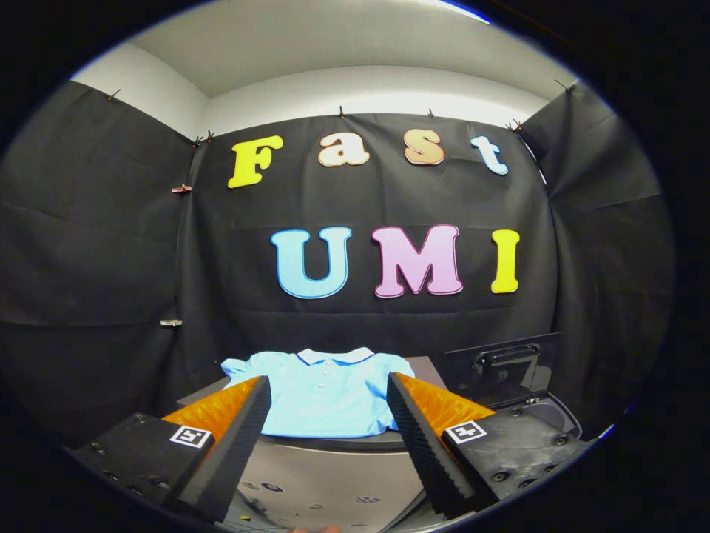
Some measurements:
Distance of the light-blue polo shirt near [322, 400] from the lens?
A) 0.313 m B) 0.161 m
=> A
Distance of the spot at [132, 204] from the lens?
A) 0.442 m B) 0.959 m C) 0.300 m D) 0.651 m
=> D
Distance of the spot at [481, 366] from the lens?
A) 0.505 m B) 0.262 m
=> A
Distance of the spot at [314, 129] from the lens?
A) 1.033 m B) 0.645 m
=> A
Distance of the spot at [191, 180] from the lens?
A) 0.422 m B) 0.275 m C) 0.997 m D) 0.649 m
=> C
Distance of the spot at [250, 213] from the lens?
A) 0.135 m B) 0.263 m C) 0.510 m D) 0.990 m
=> D
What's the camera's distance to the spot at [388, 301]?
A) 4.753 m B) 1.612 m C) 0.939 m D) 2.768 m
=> C
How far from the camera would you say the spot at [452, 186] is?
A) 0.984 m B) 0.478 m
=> A
